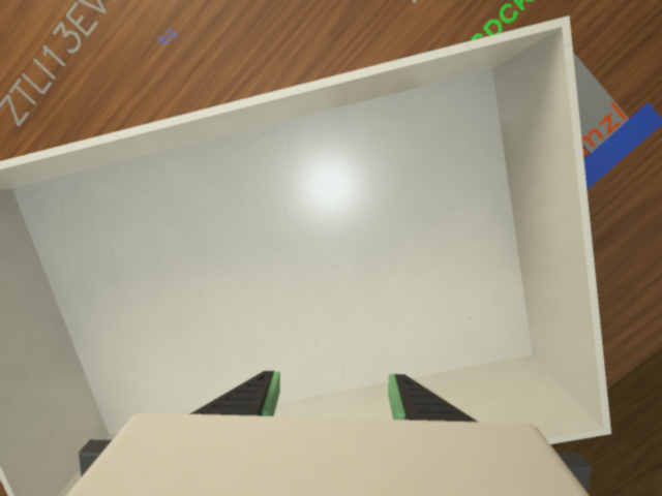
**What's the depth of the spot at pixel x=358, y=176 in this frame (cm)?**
23.7

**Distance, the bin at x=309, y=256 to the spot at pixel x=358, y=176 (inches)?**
2.2

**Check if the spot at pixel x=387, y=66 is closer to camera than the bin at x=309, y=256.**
yep

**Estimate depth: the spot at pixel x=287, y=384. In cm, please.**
26.8

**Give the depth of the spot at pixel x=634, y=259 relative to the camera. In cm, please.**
24.5

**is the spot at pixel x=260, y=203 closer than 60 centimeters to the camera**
yep

